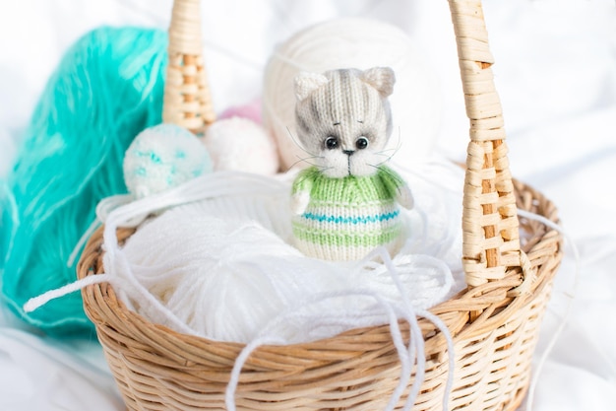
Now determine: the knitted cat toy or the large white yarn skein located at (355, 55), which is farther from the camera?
The large white yarn skein is deeper.
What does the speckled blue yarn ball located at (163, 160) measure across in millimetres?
It measures about 48 mm.
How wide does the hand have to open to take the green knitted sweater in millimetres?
Close to 53 mm.
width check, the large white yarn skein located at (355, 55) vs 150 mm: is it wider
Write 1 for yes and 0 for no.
0
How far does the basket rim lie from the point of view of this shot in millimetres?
I'd say 487 mm.
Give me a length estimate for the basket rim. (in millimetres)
Looks like 221 mm.
